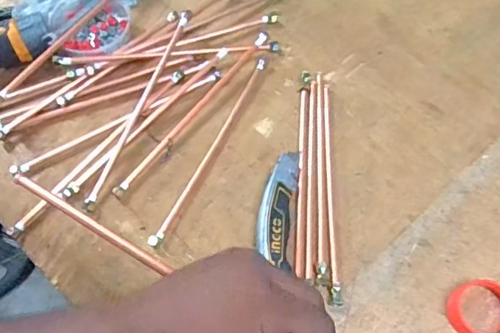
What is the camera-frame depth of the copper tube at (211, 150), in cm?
63.3
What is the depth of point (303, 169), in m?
0.610
